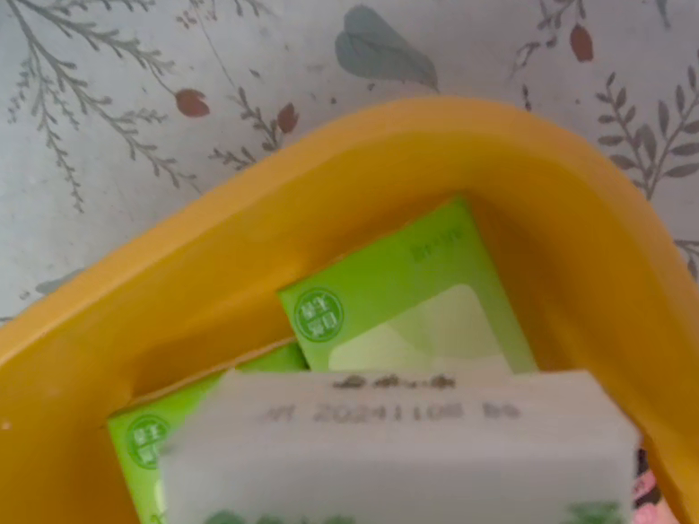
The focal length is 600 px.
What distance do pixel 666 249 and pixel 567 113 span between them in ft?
0.259

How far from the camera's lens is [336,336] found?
5.85 inches

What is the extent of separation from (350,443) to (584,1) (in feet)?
0.531

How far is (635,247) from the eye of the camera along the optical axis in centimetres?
10.9

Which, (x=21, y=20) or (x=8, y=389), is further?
(x=21, y=20)

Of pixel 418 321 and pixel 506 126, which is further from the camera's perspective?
pixel 418 321

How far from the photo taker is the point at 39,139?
0.189m

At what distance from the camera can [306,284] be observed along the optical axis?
0.491 ft

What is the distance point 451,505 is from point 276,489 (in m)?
0.018

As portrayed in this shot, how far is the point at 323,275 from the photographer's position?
0.491 ft

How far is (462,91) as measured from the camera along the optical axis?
0.180 meters

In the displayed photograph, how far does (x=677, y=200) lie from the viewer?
0.173 meters

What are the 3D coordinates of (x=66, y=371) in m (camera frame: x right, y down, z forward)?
(-0.063, 0.024, 0.142)

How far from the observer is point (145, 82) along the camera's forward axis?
18.7cm

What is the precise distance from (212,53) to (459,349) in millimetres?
109

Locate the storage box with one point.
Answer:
[75,360]

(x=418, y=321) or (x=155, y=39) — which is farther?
(x=155, y=39)

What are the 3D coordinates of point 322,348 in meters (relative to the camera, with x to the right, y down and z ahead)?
(-0.006, 0.020, 0.149)
